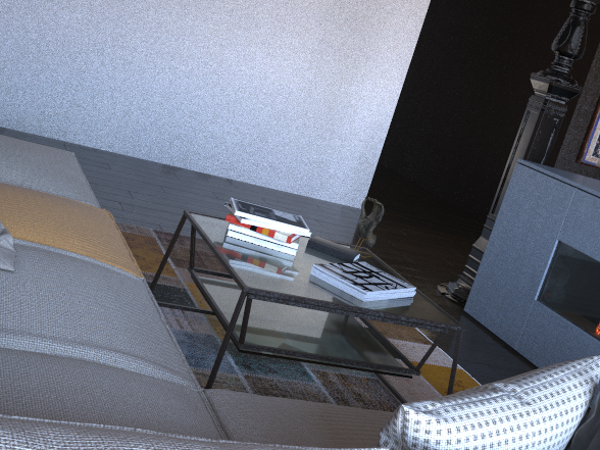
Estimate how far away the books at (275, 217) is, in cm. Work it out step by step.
Edge pixels: (231, 208), (310, 230)
Actual size ≈ 28.6 cm
Size in pixels = √((310 - 231)² + (230 - 208)²) = 82 px
Focal length ≈ 900 px
Distance = focal length · actual size / size in pixels = 900 · 28.6 / 82 = 313.9 cm
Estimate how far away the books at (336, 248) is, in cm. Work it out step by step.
Edge pixels: (309, 239), (359, 258)
Actual size ≈ 19.6 cm
Size in pixels = √((359 - 309)² + (258 - 239)²) = 53 px
Distance = focal length · actual size / size in pixels = 900 · 19.6 / 53 = 332.8 cm
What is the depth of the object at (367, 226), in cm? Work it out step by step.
Edge pixels: (374, 198), (365, 248)
Actual size ≈ 18.9 cm
Size in pixels = √((374 - 365)² + (248 - 198)²) = 51 px
Distance = focal length · actual size / size in pixels = 900 · 18.9 / 51 = 333.5 cm
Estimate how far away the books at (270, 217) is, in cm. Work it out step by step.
Edge pixels: (230, 210), (311, 231)
Actual size ≈ 29.1 cm
Size in pixels = √((311 - 230)² + (231 - 210)²) = 84 px
Distance = focal length · actual size / size in pixels = 900 · 29.1 / 84 = 311.8 cm
